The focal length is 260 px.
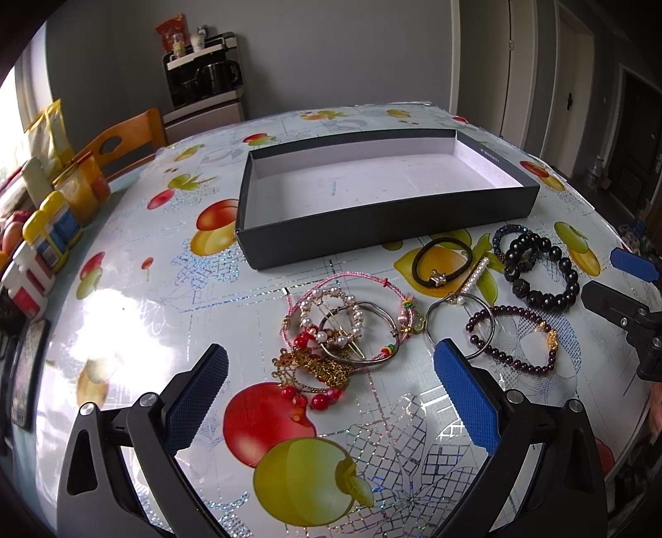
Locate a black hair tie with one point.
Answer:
(443, 261)

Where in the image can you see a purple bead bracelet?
[517,339]

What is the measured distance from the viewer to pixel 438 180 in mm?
265

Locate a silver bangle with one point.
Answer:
[459, 327]

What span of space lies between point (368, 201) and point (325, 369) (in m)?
0.170

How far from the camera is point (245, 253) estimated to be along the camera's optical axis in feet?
0.589

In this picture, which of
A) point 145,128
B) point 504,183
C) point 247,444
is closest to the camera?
point 247,444

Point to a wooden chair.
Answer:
(124,141)

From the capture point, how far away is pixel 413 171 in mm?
281

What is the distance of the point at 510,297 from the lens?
157 millimetres

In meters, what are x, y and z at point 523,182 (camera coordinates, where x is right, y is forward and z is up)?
(0.212, 0.209, 0.101)

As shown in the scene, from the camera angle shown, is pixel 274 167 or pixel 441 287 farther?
pixel 274 167

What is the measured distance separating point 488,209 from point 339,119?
410 mm

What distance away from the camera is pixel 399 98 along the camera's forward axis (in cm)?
125.4

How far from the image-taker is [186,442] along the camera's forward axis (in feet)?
0.202

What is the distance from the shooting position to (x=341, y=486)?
3.65 inches

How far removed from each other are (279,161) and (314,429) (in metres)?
0.287

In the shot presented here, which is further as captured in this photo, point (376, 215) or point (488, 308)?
point (376, 215)

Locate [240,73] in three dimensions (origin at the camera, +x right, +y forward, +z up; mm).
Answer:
(-464, 937, 1019)

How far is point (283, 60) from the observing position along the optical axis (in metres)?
0.977

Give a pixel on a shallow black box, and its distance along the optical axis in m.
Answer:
[389, 224], 0.188 m

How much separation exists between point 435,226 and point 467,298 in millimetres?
70
